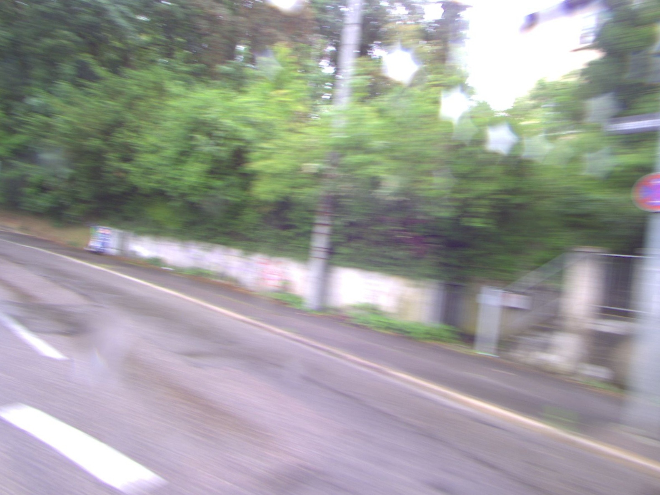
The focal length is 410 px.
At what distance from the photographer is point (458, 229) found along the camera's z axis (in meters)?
8.49

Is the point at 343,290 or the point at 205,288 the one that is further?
the point at 205,288

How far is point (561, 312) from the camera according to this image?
7.56 metres

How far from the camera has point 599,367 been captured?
596cm

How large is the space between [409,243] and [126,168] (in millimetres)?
10661

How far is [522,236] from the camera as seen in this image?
329 inches

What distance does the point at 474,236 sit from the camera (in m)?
8.94

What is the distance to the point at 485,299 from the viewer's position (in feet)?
28.3

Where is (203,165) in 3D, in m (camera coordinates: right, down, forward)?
(-3.64, -2.28, 12.27)

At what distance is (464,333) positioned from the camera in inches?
347

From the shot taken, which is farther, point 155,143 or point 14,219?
point 14,219

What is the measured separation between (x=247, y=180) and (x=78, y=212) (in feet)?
39.5

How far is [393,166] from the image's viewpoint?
744cm

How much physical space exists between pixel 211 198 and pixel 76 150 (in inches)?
246

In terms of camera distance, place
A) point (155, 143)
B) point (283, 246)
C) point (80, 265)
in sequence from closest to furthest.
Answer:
point (283, 246)
point (155, 143)
point (80, 265)

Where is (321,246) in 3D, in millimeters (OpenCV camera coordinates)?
(-208, -29, 10053)

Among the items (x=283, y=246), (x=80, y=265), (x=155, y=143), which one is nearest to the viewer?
(x=283, y=246)

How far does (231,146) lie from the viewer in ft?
39.7

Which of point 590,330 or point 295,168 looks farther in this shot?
point 295,168

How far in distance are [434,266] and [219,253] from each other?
26.0 feet

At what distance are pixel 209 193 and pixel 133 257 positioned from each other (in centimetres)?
612

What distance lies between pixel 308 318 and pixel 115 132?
12.2m

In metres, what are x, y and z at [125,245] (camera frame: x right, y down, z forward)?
(-8.52, -0.08, 17.81)
